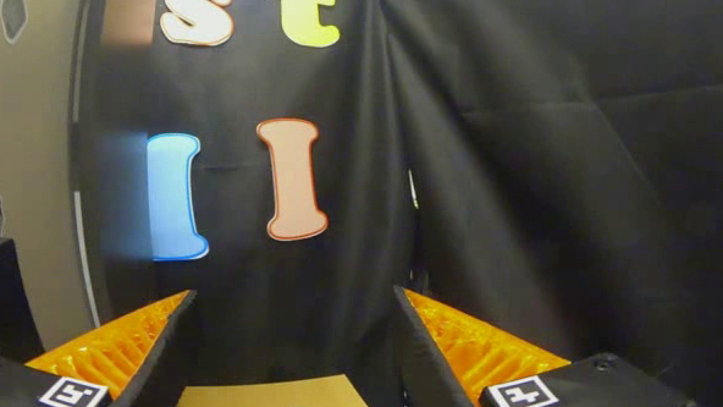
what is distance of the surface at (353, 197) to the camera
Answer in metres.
about 1.007 m
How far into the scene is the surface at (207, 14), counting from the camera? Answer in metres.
about 0.782 m
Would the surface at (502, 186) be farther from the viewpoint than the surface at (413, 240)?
nope
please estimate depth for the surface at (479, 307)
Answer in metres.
about 0.802 m
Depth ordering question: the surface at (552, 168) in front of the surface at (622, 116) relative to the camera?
nope
